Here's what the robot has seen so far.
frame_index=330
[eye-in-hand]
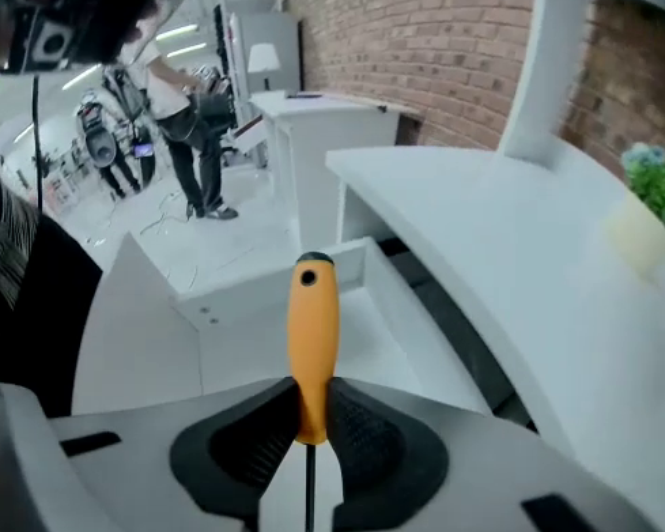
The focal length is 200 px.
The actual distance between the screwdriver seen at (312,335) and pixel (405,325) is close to 18 cm.
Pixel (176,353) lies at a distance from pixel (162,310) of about 6 cm.
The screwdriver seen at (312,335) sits 10 cm from the camera.
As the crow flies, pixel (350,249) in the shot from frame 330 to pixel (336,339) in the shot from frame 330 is 20 cm.
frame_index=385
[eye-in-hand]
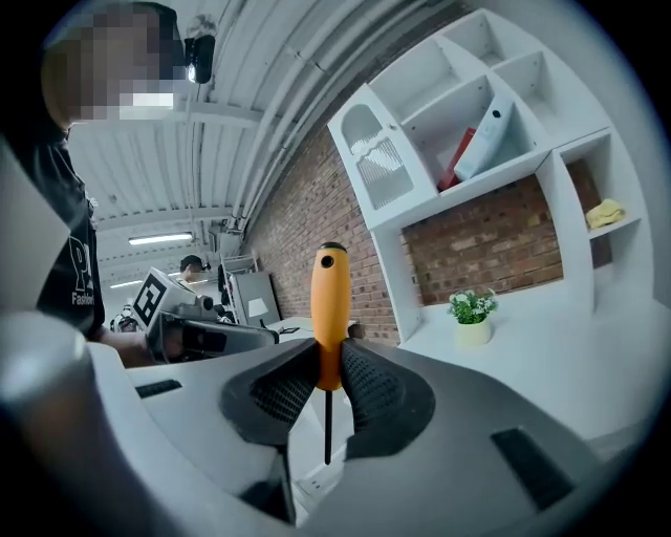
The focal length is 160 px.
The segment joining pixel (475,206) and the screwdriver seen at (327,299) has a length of 83 cm.
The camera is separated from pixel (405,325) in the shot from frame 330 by 25 cm.
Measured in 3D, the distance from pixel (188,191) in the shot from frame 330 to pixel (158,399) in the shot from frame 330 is 171 cm.
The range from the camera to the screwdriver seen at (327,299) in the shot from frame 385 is 10 cm.
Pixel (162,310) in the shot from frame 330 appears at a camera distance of 21 cm.
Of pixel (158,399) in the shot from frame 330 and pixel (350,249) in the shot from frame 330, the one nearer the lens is pixel (158,399) in the shot from frame 330.
